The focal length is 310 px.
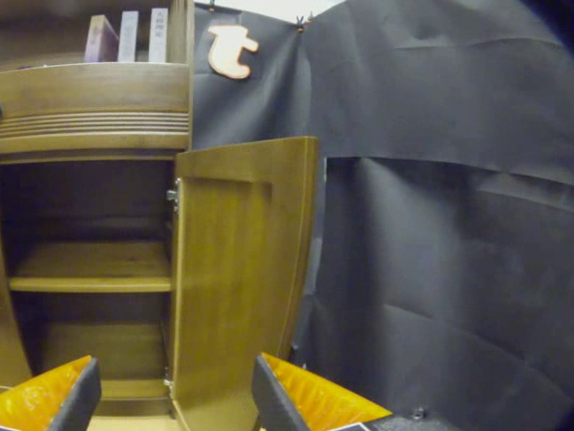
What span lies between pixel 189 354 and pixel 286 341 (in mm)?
252

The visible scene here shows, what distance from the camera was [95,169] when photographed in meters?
0.646

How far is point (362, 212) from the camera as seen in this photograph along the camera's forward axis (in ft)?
3.244

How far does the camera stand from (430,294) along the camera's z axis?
2.501 ft

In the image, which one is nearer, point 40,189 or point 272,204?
point 272,204

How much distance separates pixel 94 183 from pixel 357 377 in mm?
1078

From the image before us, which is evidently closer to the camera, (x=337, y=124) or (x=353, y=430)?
(x=353, y=430)

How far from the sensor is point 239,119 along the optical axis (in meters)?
1.028

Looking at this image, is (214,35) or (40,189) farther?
(214,35)

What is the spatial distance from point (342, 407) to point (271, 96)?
3.827 ft

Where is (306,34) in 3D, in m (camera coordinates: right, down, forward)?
(0.175, -0.900, 1.150)

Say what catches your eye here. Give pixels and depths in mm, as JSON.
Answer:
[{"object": "bare shelf", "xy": [93, 278], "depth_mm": 392}]

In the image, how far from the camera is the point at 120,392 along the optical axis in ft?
1.412

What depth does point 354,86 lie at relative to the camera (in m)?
0.961

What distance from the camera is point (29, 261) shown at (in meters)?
0.406

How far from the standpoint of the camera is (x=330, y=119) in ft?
3.556

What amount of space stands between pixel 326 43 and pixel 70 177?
1.092m

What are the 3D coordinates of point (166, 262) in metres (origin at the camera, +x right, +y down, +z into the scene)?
(-0.220, 0.098, 0.521)
